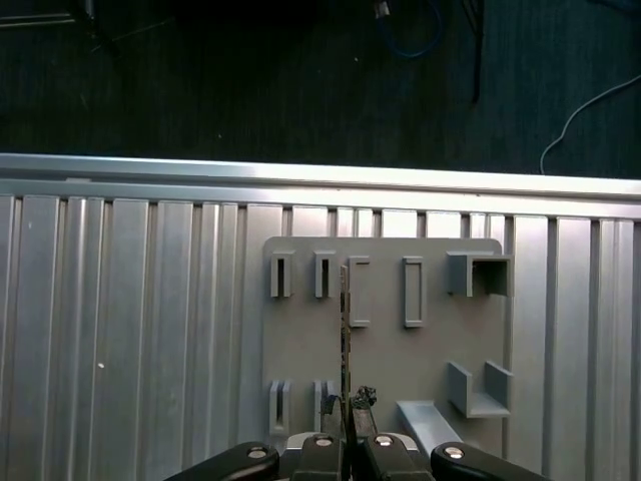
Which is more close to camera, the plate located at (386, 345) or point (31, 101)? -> The plate located at (386, 345) sits closer.
